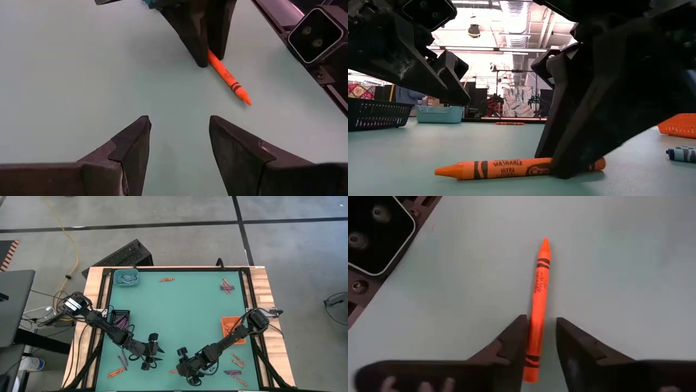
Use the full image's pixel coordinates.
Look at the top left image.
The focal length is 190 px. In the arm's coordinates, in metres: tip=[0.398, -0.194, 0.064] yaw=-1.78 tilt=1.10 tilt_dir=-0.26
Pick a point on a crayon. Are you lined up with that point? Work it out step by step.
Crayon: at (229, 81)
Where the gripper would land if lowered vertically: (169, 155)
Error right in the picture ≈ 0.059 m
Error up in the picture ≈ 0.074 m
Picture right, in the arm's axes = (cos(yaw), sin(yaw)) = (cos(-1.78), sin(-1.78)) = (-0.208, -0.978)
Picture up, in the arm's axes = (-sin(yaw), cos(yaw)) = (0.978, -0.208)
Move = error right × picture right + error up × picture up = 0.059 × (-0.208, -0.978) + 0.074 × (0.978, -0.208) = (0.060, -0.073) m
Goal = tip + move = (0.398, -0.194) + (0.060, -0.073) = (0.458, -0.267) m
Length of the move = √(0.060² + (-0.073)²) = 0.094 m
Lined up (within 0.02 m)? 0.094 ≥ 0.02, so no
